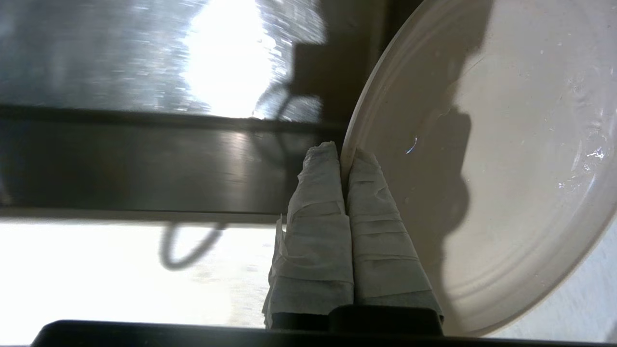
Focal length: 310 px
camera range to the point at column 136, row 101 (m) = 0.219
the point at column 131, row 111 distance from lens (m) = 0.218
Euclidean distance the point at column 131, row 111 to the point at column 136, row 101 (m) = 0.007
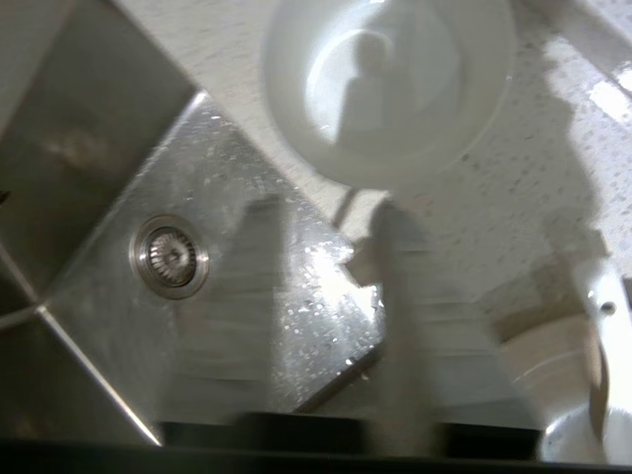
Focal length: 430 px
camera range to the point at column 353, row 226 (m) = 0.256
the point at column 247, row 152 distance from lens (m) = 0.497
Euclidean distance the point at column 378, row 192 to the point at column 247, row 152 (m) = 0.279
